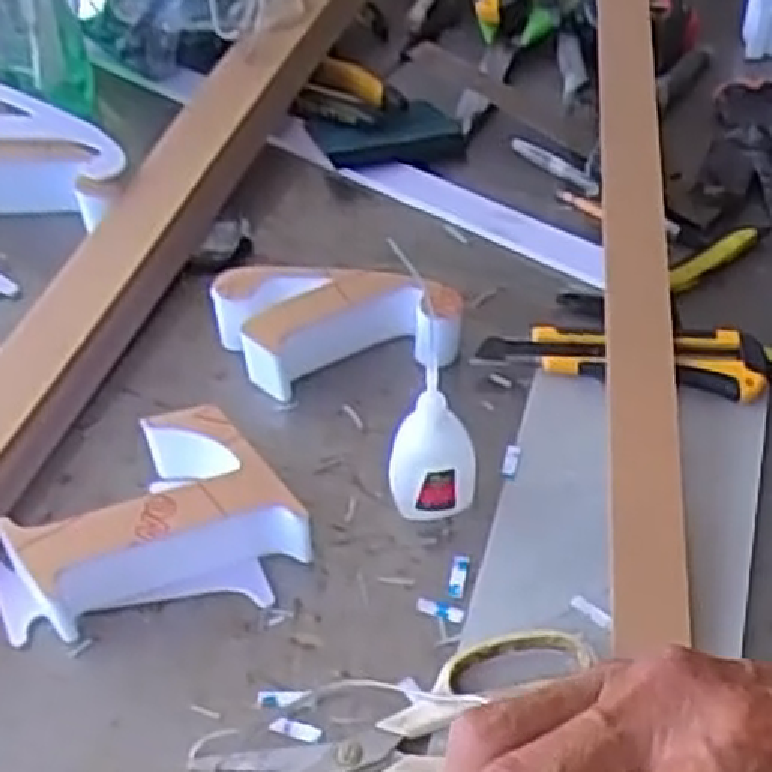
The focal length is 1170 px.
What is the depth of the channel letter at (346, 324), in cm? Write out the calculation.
Endpoints: (218, 334), (461, 334)
Physical span ≈ 14.1 cm
Span in pixels = 461 − 218 = 243 px
Depth = focal length × physical span ÷ span in pixels = 1170 × 14.1 ÷ 243 = 67.9 cm
